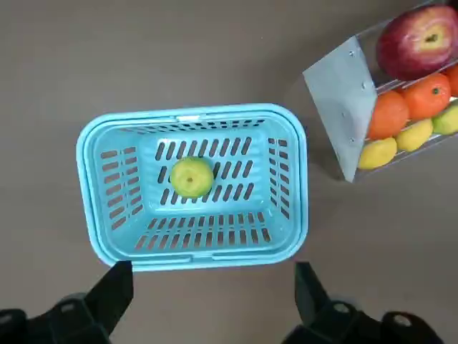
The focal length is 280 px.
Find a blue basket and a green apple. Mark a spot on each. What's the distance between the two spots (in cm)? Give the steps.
Blue basket: at (250, 221), depth ≈ 52.7 cm
Green apple: at (191, 175), depth ≈ 50.6 cm
Gap across the image ≈ 14.0 cm
Depth gap = 52.7 - 50.6 = 2.1 cm
Total distance = √(gap across the image² + depth gap²) = √(14.0² + 2.1²) = 14.2 cm
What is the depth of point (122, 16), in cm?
51.9
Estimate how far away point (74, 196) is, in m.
0.58
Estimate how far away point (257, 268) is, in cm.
60.9
